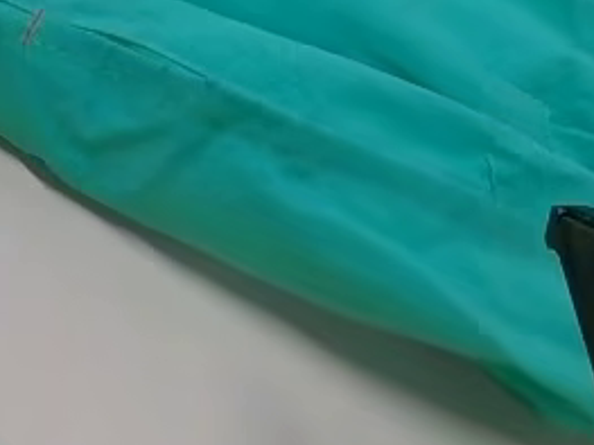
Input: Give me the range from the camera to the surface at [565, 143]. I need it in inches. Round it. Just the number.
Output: 10
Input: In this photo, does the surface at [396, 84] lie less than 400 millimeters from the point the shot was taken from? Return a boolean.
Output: true
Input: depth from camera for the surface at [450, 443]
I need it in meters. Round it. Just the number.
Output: 0.21
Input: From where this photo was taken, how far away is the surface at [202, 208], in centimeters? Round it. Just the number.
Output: 20
